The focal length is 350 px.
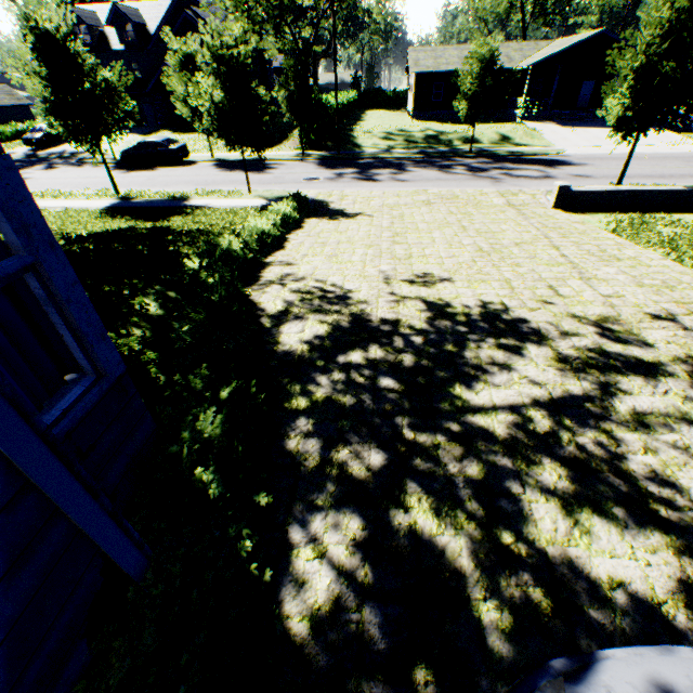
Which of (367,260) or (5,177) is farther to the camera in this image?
(367,260)

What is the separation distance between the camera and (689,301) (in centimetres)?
631

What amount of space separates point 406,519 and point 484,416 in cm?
169

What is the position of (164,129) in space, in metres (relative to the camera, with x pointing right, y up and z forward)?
(-20.26, 24.10, 38.47)

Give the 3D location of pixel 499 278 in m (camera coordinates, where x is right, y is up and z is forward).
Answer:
(3.30, 1.46, 7.46)

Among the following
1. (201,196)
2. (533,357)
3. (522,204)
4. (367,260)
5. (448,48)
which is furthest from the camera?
(448,48)

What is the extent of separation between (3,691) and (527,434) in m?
4.43

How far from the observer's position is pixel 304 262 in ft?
28.6

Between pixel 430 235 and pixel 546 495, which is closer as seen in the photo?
pixel 546 495

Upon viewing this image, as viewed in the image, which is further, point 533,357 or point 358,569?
point 533,357

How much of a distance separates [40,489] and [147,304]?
5.03 metres

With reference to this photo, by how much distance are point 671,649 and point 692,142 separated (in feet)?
123

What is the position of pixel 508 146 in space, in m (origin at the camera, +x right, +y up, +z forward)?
(12.62, 15.58, 27.02)

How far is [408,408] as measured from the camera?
14.5 ft

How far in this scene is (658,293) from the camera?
21.7 feet

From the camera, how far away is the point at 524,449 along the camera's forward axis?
388cm

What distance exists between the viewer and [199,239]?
32.1ft

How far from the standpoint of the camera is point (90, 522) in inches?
76.0

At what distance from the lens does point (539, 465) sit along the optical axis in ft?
12.2

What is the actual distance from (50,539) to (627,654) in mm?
3202

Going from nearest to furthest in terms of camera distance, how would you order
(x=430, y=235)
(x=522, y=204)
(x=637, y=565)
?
(x=637, y=565) → (x=430, y=235) → (x=522, y=204)

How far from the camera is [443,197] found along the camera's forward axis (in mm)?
15734

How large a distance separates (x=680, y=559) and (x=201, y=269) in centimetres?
743
